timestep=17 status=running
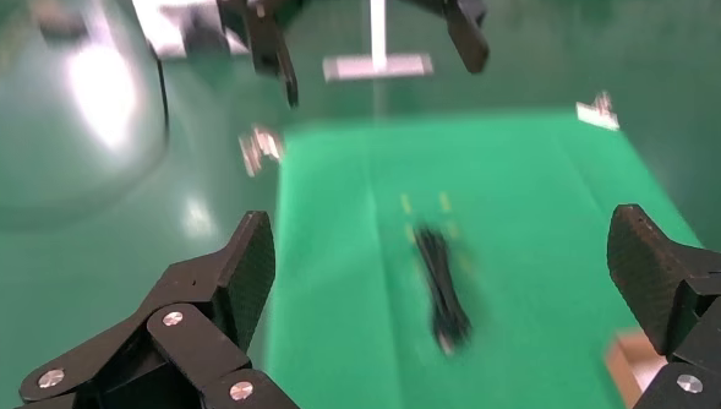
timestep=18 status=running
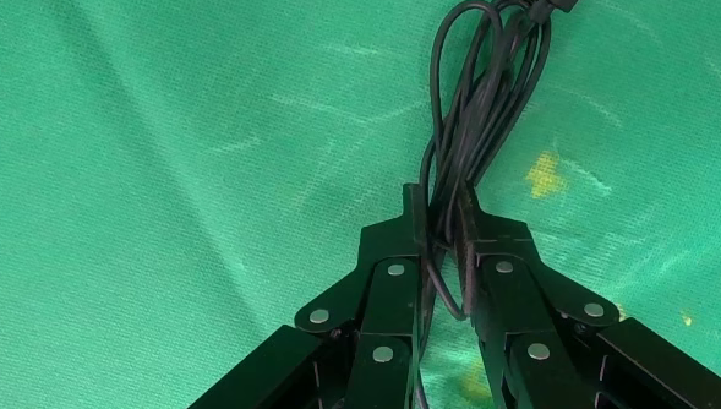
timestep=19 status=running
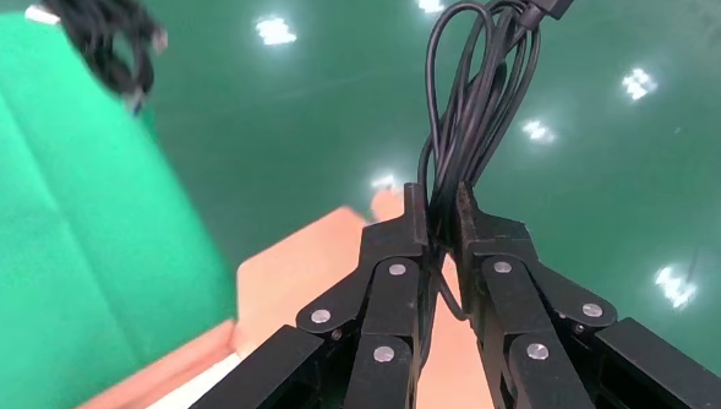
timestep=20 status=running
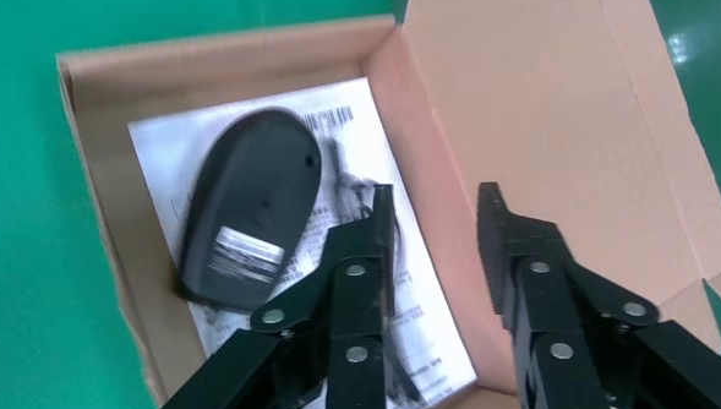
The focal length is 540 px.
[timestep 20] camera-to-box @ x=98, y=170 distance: 272 millimeters.
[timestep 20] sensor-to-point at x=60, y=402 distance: 244 millimeters.
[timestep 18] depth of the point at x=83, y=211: 185 millimeters.
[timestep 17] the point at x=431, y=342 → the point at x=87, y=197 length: 537 millimeters.
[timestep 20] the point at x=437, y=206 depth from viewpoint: 329 millimeters.
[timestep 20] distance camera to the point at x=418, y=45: 312 millimeters.
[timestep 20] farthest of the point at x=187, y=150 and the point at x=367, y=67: The point at x=367, y=67.
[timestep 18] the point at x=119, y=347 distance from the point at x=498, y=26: 165 millimeters.
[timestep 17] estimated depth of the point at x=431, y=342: 609 millimeters.
